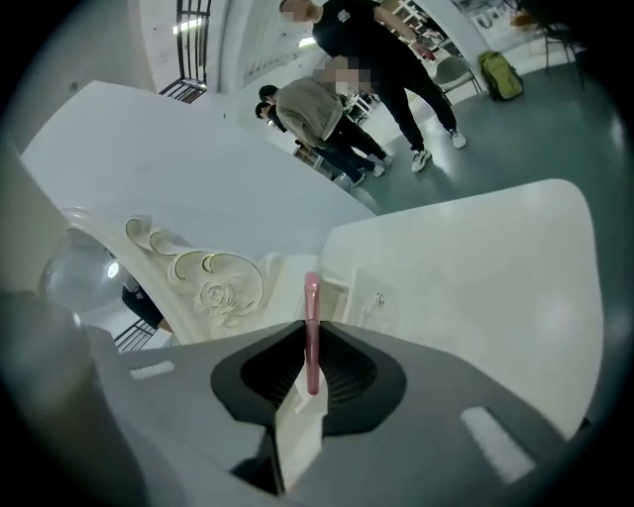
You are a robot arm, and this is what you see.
[request] How far off is the drawer located at [341, 285] from whoever took this picture? Use m. Use a full sentence.
[reply] From the viewpoint of this photo, the drawer located at [341, 285] is 0.167m away.
[request] If I drew a straight line from the thin pink makeup stick located at [312, 332] to the drawer located at [341, 285], how long would it be? Use m. Use a full sentence.
[reply] Measured point to point, the thin pink makeup stick located at [312, 332] and the drawer located at [341, 285] are 0.077m apart.
[request] Assess if the thin pink makeup stick located at [312, 332] is at a larger distance from the camera than the point at [336, 212]. Write 1 for yes and 0 for no.
[reply] 0
[request] Can you tell how far the point at [369, 234] is from the camera? Use m. Use a full sentence.
[reply] The point at [369, 234] lies at roughly 0.262m from the camera.
